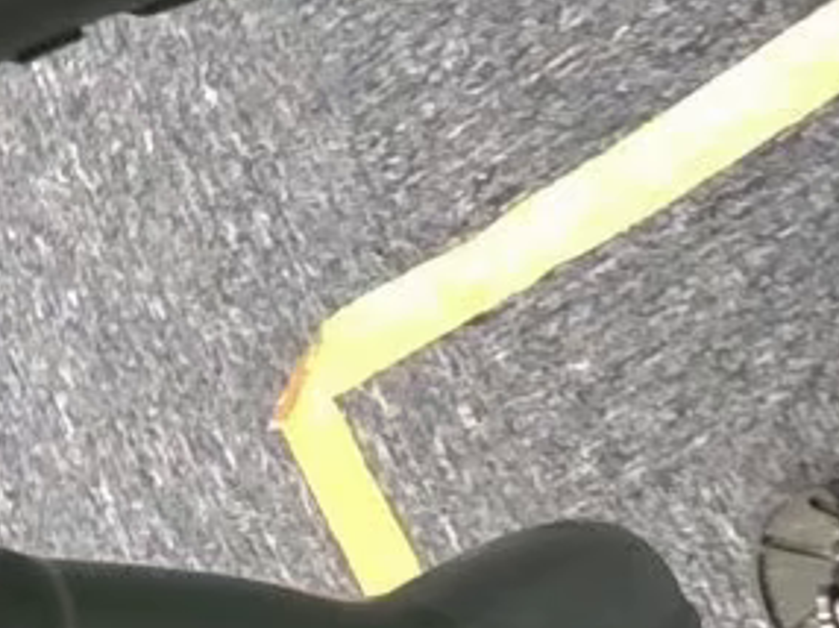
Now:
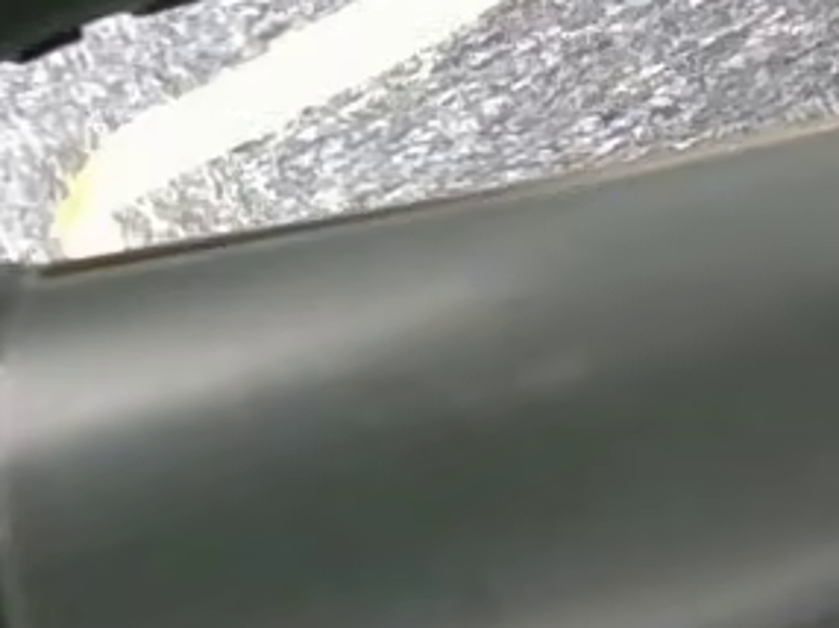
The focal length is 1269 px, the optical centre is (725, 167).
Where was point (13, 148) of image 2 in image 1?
[222, 337]
